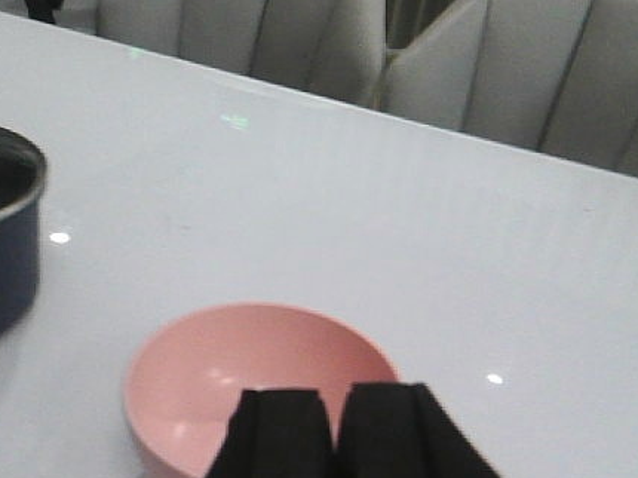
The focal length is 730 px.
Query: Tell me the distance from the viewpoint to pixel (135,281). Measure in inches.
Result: approx. 20.0 inches
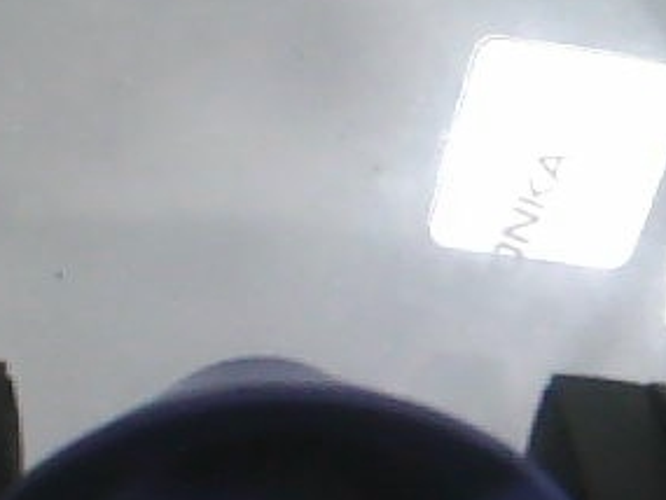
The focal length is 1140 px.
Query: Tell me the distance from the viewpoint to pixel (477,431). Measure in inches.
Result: approx. 3.6 inches
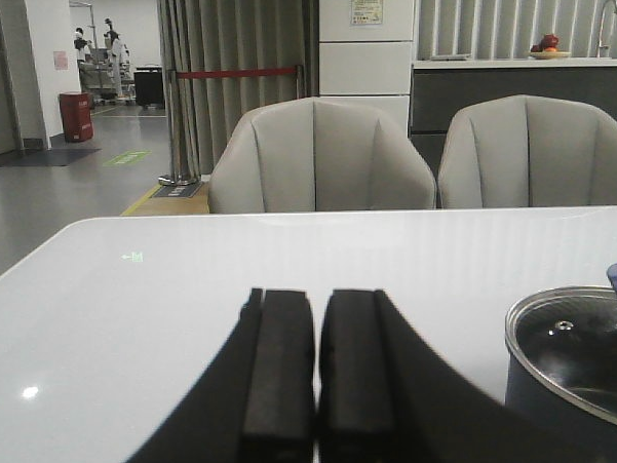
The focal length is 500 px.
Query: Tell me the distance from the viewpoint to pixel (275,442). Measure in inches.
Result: approx. 2.8 inches
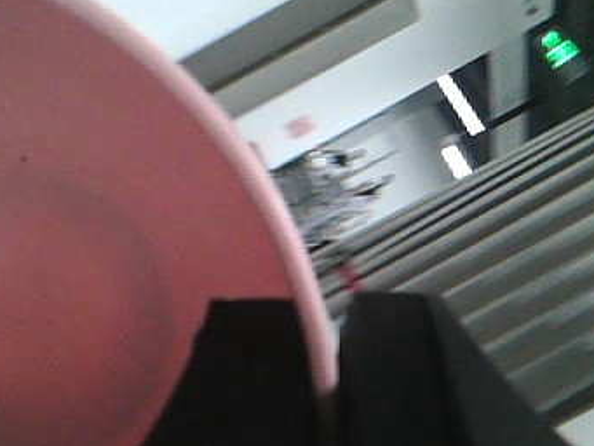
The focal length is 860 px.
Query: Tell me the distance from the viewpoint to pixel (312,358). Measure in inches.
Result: approx. 3.9 inches
